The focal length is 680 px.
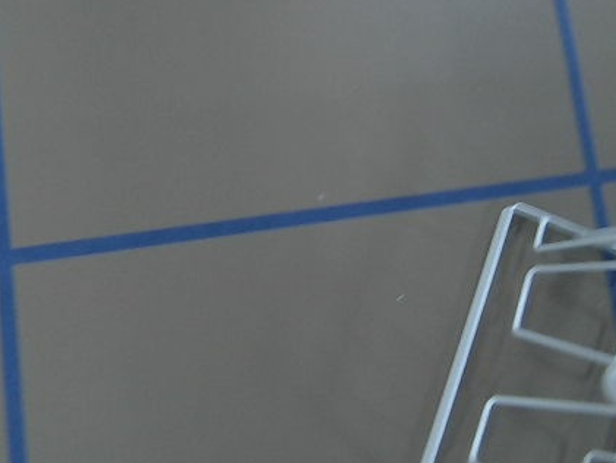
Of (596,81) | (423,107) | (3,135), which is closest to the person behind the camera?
(3,135)

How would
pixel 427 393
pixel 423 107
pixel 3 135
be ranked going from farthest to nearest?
1. pixel 423 107
2. pixel 427 393
3. pixel 3 135

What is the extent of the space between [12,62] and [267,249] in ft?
0.675

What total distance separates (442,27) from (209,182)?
214 millimetres

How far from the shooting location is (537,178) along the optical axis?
1.650 feet

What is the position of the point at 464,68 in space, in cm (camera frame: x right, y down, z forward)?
(11.8, -12.3, 50.7)

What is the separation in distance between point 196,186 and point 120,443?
0.165m

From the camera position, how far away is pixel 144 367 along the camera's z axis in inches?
16.82

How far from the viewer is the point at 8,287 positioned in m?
0.416

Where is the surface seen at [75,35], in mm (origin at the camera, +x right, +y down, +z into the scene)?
(-155, -130, 445)

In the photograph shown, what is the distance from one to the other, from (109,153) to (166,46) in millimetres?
84

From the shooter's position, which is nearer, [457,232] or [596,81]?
[457,232]

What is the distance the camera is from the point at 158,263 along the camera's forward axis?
43.8 cm

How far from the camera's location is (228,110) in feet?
1.514

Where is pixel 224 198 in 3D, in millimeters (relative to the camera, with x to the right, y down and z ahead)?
(-56, -22, 453)

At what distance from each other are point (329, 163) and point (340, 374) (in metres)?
0.143

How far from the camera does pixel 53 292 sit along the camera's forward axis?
0.421 meters

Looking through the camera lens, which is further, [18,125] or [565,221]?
[565,221]

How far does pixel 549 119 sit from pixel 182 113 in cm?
27.7

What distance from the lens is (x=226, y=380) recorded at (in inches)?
17.20

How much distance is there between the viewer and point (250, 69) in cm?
46.9

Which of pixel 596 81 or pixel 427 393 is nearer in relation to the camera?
pixel 427 393

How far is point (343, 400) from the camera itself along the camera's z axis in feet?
1.481
